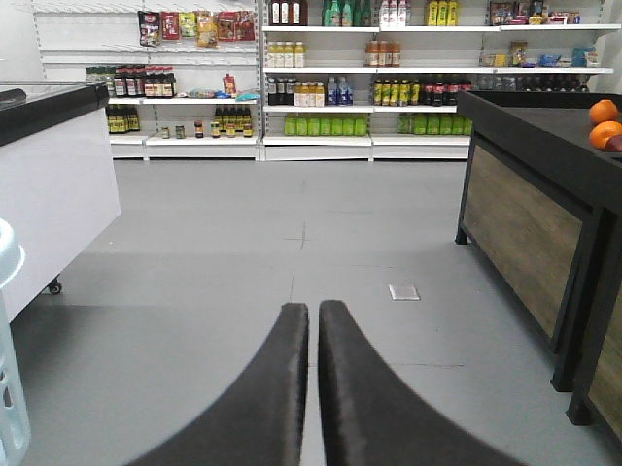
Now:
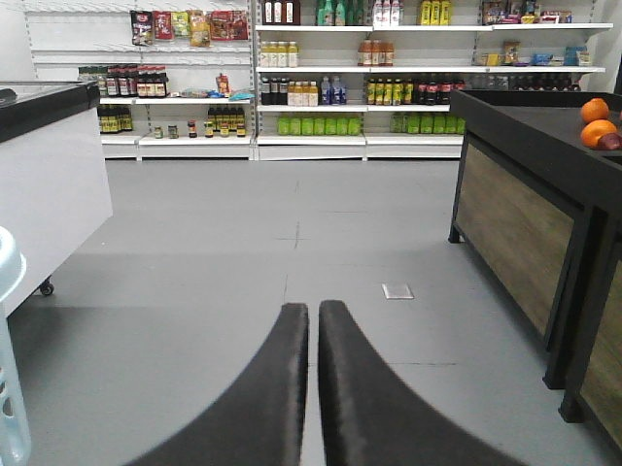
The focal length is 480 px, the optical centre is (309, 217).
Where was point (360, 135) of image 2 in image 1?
[366, 136]
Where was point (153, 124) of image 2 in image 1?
[160, 124]
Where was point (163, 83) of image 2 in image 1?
[170, 84]
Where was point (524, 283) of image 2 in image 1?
[531, 285]
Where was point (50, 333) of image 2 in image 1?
[57, 332]
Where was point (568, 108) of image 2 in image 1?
[576, 109]
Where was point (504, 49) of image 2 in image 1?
[512, 50]
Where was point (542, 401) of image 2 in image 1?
[550, 403]
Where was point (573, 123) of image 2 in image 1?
[582, 124]
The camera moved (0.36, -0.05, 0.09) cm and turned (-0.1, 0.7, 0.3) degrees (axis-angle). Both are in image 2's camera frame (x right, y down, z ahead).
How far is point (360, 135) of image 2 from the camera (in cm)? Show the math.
Same point in image 1: (366, 136)
Lens distortion: small
Without the rotation = (366, 136) rotated by (0.1, -0.7, -0.3) degrees = (360, 135)
Parallax in x = 360 − 360 = 0 px, too small to triangulate
Estimated depth ≈ 405.5 cm
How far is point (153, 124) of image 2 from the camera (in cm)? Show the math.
Same point in image 1: (160, 124)
Lens distortion: small
Without the rotation = (160, 124) rotated by (0.1, -0.7, -0.3) degrees = (153, 124)
Parallax in x = 153 − 153 = 0 px, too small to triangulate
Estimated depth ≈ 417.4 cm
